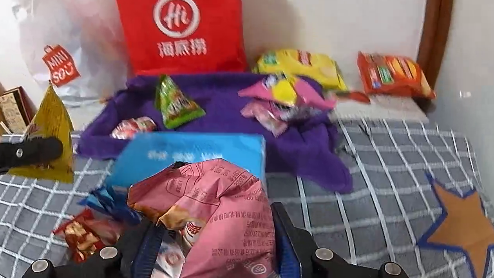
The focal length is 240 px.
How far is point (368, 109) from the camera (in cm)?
37.9
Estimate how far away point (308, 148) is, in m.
0.263
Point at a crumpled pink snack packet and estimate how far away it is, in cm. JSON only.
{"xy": [223, 215], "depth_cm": 8.2}
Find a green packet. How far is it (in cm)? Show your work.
Pixel: (174, 104)
Endpoints: (162, 117), (184, 94)
Size in pixels = sqrt((184 - 162)**2 + (117 - 94)**2) = 32 px
Actual size ~ 5.1 cm
Distance = focal length * actual size / size in pixels = 240 * 5.1 / 32 = 38.2 cm
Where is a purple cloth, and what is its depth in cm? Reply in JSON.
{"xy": [227, 110], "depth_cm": 39.7}
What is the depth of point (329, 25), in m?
0.445
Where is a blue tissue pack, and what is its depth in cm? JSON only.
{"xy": [188, 153], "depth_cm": 24.0}
